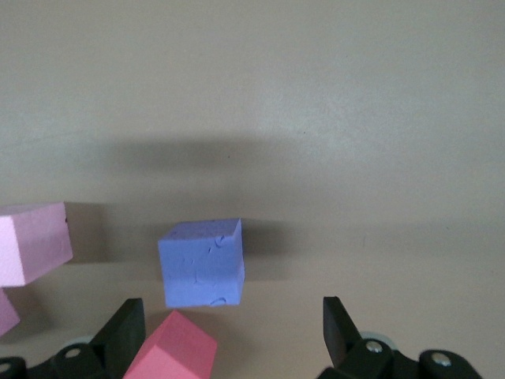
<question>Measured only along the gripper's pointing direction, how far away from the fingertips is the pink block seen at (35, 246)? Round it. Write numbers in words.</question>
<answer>Ten centimetres</answer>
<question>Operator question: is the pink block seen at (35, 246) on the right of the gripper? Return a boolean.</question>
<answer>False</answer>
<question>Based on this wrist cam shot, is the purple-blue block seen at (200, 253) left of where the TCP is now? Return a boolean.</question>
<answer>True</answer>
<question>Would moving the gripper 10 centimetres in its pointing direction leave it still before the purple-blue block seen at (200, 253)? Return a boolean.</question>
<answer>False</answer>
